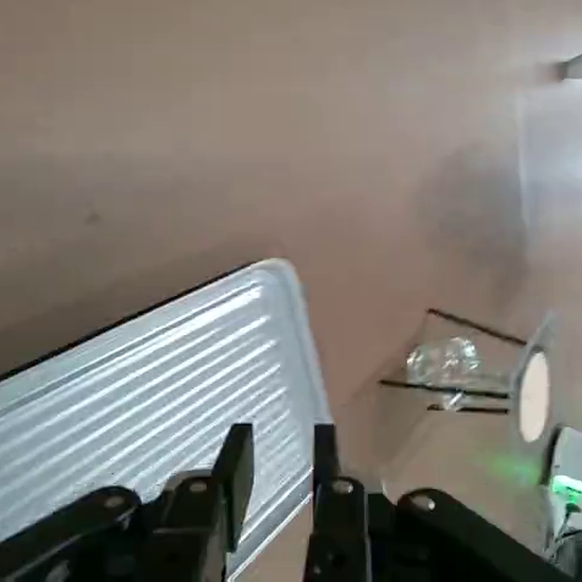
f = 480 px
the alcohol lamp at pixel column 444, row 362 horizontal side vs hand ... right
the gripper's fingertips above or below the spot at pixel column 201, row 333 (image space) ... below
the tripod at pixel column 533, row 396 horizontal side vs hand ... right
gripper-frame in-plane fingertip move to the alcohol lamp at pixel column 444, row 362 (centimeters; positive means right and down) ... (14.4, 6.5)
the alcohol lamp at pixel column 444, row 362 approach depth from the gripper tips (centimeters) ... 34.6
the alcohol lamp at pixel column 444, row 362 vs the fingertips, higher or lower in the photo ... higher
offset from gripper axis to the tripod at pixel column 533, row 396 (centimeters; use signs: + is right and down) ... (23.0, 9.4)
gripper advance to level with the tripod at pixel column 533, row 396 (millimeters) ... 320
